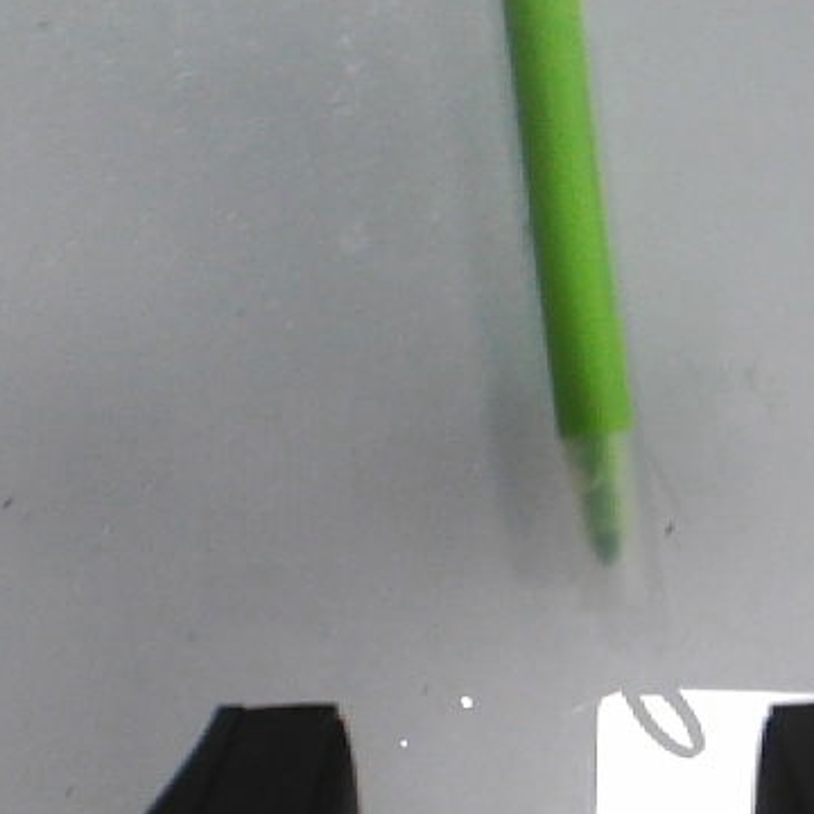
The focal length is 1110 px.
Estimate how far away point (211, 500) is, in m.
0.242
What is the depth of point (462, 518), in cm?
24.4
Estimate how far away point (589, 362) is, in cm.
23.7
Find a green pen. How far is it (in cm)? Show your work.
Pixel: (589, 328)
Edge pixels: (539, 271), (609, 262)
Apparent size = √((609 - 539)² + (271 - 262)²) = 71 px
Physical size ≈ 1.5 cm
Depth = focal length · physical size / apparent size = 1110 · 1.5 / 71 = 23.5 cm
